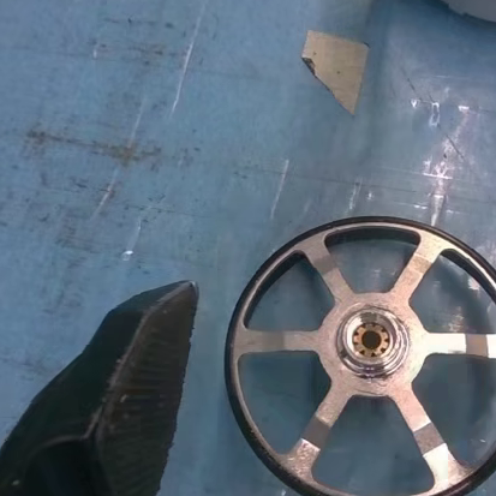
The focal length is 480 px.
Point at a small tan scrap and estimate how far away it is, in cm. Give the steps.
Location: (338, 66)
Edge pixels: (308, 65), (362, 79)
Size in pixels = √((362 - 308)² + (79 - 65)²) = 56 px
True size ≈ 2.1 cm
Depth = focal length · true size / size in pixels = 480 · 2.1 / 56 = 18.0 cm
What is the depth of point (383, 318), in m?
0.144
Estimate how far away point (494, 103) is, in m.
0.174
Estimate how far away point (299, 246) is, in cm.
15.7
